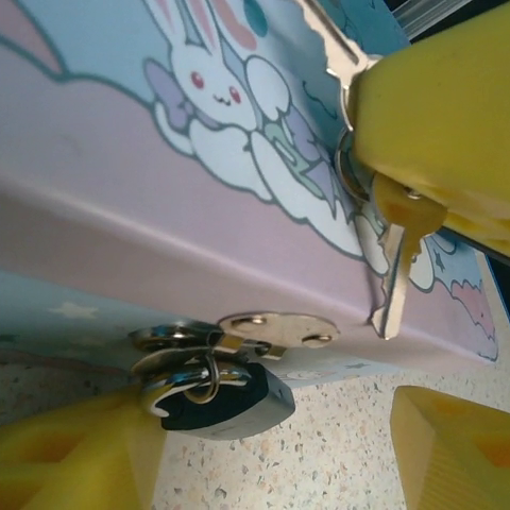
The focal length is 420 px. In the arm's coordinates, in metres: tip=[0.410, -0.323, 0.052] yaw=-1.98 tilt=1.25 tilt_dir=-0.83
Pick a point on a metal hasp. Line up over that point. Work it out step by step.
Metal hasp: at (275, 328)
Going straight down, the gripper lands at: (254, 410)
Error right in the image ≈ -0.031 m (as if seen from straight overhead; perspective puts the point's pixel right of the landing spot)
Error up in the image ≈ 0.002 m
Image right, in the arm's axes = (cos(yaw), sin(yaw)) = (cos(-1.98), sin(-1.98)) = (-0.398, -0.917)
Image up, in the arm's axes = (-sin(yaw), cos(yaw)) = (0.917, -0.398)
Move = error right × image right + error up × image up = -0.031 × (-0.398, -0.917) + 0.002 × (0.917, -0.398) = (0.014, 0.028) m
New position = tip + move = (0.410, -0.323) + (0.014, 0.028) = (0.424, -0.295) m
Length of the move = √(0.014² + 0.028²) = 0.031 m
Already lined up (within 0.02 m)? 0.031 ≥ 0.02, so no
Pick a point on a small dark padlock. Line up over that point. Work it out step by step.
Small dark padlock: at (226, 394)
Going straight down, the gripper lands at: (254, 410)
Error right in the image ≈ -0.021 m
Error up in the image ≈ -0.002 m
Image right, in the arm's axes = (cos(yaw), sin(yaw)) = (cos(-1.98), sin(-1.98)) = (-0.398, -0.917)
Image up, in the arm's axes = (-sin(yaw), cos(yaw)) = (0.917, -0.398)
Move = error right × image right + error up × image up = -0.021 × (-0.398, -0.917) + (-0.002) × (0.917, -0.398) = (0.007, 0.020) m
New position = tip + move = (0.410, -0.323) + (0.007, 0.020) = (0.417, -0.303) m
Length of the move = √(0.007² + 0.020²) = 0.021 m
Already lined up (within 0.02 m)? 0.021 ≥ 0.02, so no
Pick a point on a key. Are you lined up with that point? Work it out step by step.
Key: at (395, 279)
Going straight down, the gripper lands at: (254, 410)
Error right in the image ≈ -0.019 m (as if seen from straight overhead; perspective puts the point's pixel right of the landing spot)
Error up in the image ≈ 0.009 m
Image right, in the arm's axes = (cos(yaw), sin(yaw)) = (cos(-1.98), sin(-1.98)) = (-0.398, -0.917)
Image up, in the arm's axes = (-sin(yaw), cos(yaw)) = (0.917, -0.398)
Move = error right × image right + error up × image up = -0.019 × (-0.398, -0.917) + 0.009 × (0.917, -0.398) = (0.016, 0.014) m
New position = tip + move = (0.410, -0.323) + (0.016, 0.014) = (0.426, -0.309) m
Length of the move = √(0.016² + 0.014²) = 0.021 m
Lined up (within 0.02 m)? 0.021 ≥ 0.02, so no
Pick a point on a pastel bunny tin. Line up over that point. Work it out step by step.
Pastel bunny tin: at (94, 160)
Going straight down, the gripper lands at: (254, 410)
Error right in the image ≈ -0.066 m
Error up in the image ≈ 0.003 m
Image right, in the arm's axes = (cos(yaw), sin(yaw)) = (cos(-1.98), sin(-1.98)) = (-0.398, -0.917)
Image up, in the arm's axes = (-sin(yaw), cos(yaw)) = (0.917, -0.398)
Move = error right × image right + error up × image up = -0.066 × (-0.398, -0.917) + 0.003 × (0.917, -0.398) = (0.029, 0.059) m
New position = tip + move = (0.410, -0.323) + (0.029, 0.059) = (0.439, -0.264) m
Length of the move = √(0.029² + 0.059²) = 0.066 m
Already lined up (within 0.02 m)? 0.066 ≥ 0.02, so no
